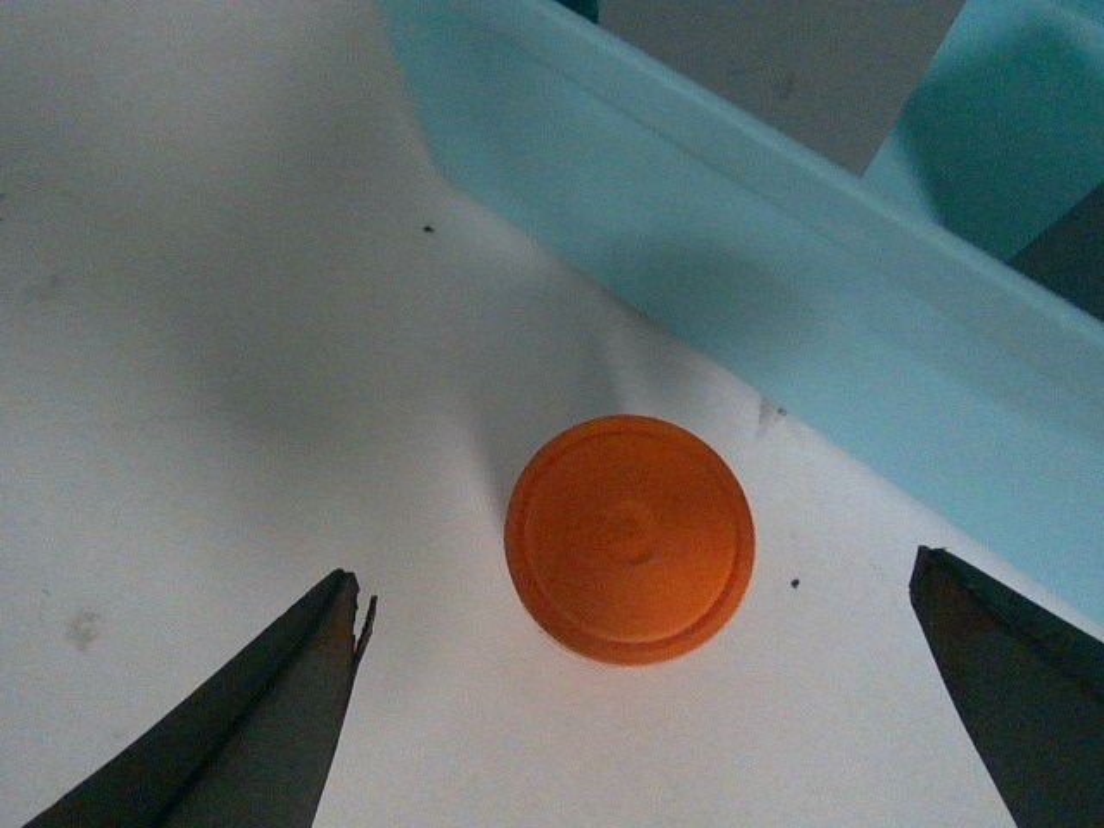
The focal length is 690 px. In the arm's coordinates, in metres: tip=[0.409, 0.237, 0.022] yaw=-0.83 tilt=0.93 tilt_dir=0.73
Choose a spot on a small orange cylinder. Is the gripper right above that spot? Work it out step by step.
Small orange cylinder: at (630, 539)
Going straight down, the gripper lands at: (594, 600)
Error right in the image ≈ 0.007 m
Error up in the image ≈ 0.010 m
Image right, in the arm's axes = (cos(yaw), sin(yaw)) = (cos(-0.83), sin(-0.83)) = (0.675, -0.738)
Image up, in the arm's axes = (-sin(yaw), cos(yaw)) = (0.738, 0.675)
Move = error right · image right + error up · image up = 0.007 · (0.675, -0.738) + 0.010 · (0.738, 0.675) = (0.012, 0.002) m
Goal = tip + move = (0.409, 0.237) + (0.012, 0.002) = (0.421, 0.239) m
Length of the move = √(0.012² + 0.002²) = 0.012 m
Lined up (within 0.02 m)? 0.012 < 0.02, so yes
